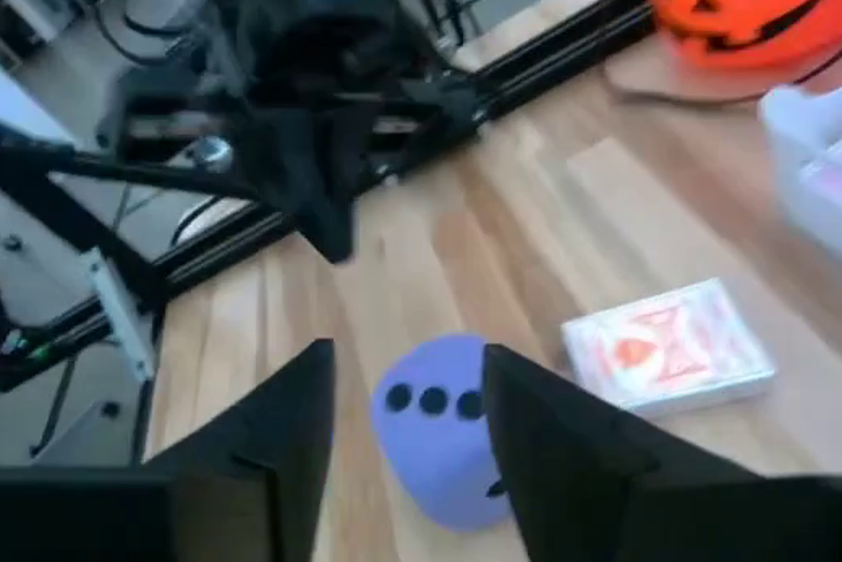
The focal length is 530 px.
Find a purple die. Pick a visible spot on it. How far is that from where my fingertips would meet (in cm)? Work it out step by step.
Where the fingertips would meet: pixel (410, 362), depth ≈ 10.9 cm
Purple die: pixel (426, 405), depth ≈ 28.1 cm
Forward = object depth - fingertip depth = 28.1 - 10.9 = 17.2 cm
Right of the fingertips ≈ 2.5 cm
Down from the fingertips ≈ 5.2 cm
Distance = √(forward² + right² + down²) = √(17.2² + 2.5² + 5.2²) = 18.1 cm
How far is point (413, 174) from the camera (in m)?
0.554
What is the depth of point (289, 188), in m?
0.272
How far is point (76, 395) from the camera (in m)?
2.209
